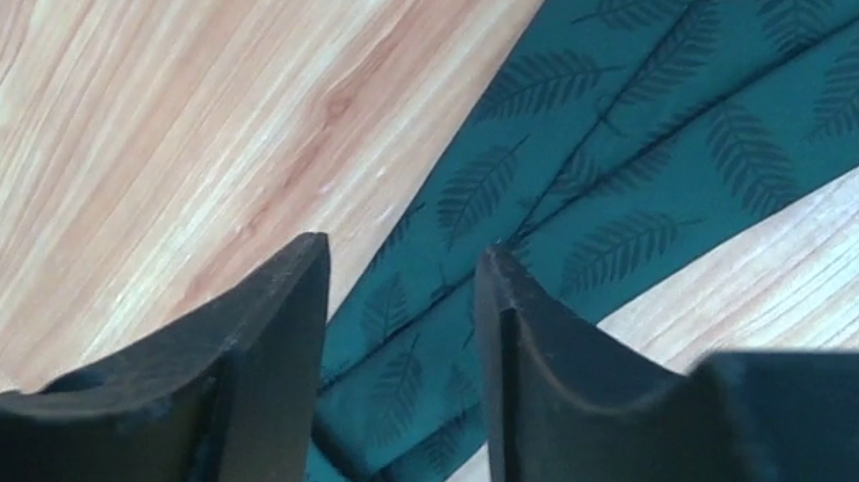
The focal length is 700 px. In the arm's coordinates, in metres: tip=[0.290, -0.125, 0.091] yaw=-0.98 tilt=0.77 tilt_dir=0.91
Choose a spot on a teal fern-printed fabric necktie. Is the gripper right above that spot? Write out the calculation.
Teal fern-printed fabric necktie: pixel (735, 56)
Where the gripper would land: (479, 189)
Offset right in the picture ≈ 0.071 m
Offset up in the picture ≈ 0.039 m
Picture right, in the arm's axes = (cos(yaw), sin(yaw)) = (cos(-0.98), sin(-0.98)) = (0.557, -0.830)
Picture up, in the arm's axes = (-sin(yaw), cos(yaw)) = (0.830, 0.557)
Move = offset right × picture right + offset up × picture up = 0.071 × (0.557, -0.830) + 0.039 × (0.830, 0.557) = (0.072, -0.037) m
Target = tip + move = (0.290, -0.125) + (0.072, -0.037) = (0.362, -0.162) m
Distance to move = √(0.072² + (-0.037)²) = 0.081 m
Lined up (within 0.02 m)? 0.081 ≥ 0.02, so no
